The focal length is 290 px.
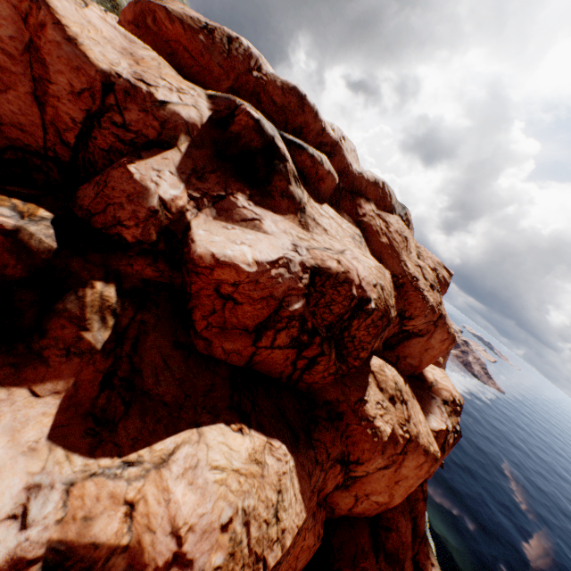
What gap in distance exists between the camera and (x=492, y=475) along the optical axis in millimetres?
62656

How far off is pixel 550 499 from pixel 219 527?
331 ft

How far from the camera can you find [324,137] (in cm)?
2680

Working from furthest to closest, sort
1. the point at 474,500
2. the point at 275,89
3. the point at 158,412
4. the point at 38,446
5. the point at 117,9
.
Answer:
1. the point at 474,500
2. the point at 117,9
3. the point at 275,89
4. the point at 158,412
5. the point at 38,446

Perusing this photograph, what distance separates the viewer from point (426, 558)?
32.2m

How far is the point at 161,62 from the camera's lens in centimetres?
1942

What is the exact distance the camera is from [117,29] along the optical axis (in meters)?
18.4

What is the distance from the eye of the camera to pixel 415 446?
24891 mm

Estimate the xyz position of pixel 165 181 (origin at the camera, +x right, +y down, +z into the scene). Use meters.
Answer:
(-6.56, -5.68, 15.60)

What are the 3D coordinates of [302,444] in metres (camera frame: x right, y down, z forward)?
(1.00, 9.18, 16.45)

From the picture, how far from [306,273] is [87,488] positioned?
44.3ft

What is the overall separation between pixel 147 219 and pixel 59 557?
1312 centimetres

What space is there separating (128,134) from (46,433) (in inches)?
611

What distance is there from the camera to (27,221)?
12.2m

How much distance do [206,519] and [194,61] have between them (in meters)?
30.1

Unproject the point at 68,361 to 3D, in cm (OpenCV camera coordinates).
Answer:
(-910, 319, 1195)

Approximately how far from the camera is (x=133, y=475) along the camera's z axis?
1030cm

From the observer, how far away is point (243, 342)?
16.2 metres

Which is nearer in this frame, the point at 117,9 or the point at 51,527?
the point at 51,527

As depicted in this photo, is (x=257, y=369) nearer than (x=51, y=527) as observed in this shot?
No

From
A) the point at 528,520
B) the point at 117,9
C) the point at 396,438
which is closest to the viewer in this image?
the point at 396,438

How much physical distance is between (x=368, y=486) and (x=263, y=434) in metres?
17.2

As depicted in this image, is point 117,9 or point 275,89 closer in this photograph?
point 275,89
